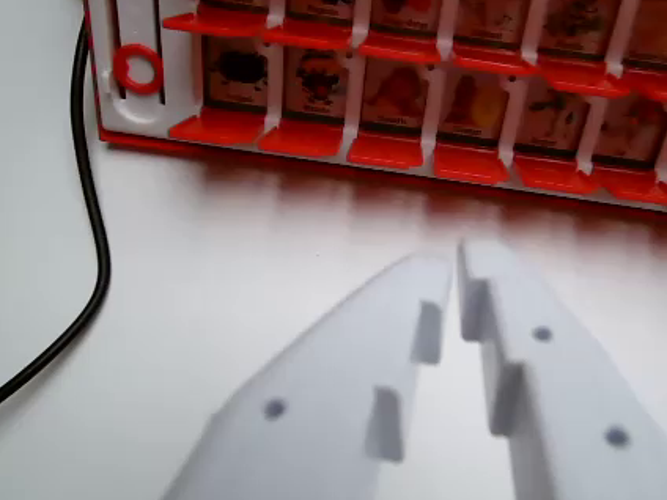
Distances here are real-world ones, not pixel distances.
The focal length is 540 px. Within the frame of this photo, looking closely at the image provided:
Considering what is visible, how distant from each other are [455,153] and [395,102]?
31 mm

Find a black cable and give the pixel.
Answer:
(96, 228)

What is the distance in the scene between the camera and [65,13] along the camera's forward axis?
255 millimetres

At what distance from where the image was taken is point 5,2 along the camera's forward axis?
0.846 feet

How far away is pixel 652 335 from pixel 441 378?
85 mm

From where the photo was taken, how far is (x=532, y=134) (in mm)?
208

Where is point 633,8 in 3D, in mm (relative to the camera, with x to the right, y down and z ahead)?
(105, -85, 175)

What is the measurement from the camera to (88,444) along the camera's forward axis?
209 millimetres

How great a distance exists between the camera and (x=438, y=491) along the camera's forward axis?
0.654 ft

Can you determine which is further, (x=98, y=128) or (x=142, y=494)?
(x=98, y=128)

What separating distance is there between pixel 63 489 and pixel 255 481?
0.586ft

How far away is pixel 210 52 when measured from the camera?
0.211 meters

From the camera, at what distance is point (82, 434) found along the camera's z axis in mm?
210

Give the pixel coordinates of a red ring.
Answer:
(136, 71)

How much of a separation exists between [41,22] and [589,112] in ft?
0.792

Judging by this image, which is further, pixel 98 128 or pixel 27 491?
pixel 98 128

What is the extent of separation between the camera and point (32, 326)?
0.221 meters

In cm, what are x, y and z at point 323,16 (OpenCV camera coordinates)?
(-0.4, -8.7, 19.8)
